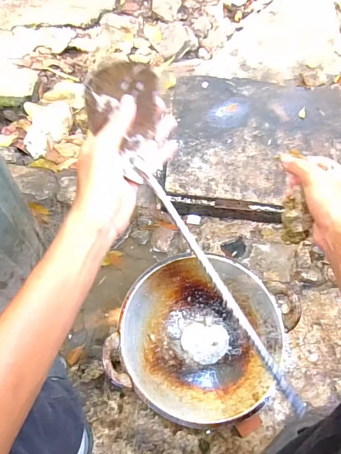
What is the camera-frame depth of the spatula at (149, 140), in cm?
33.9
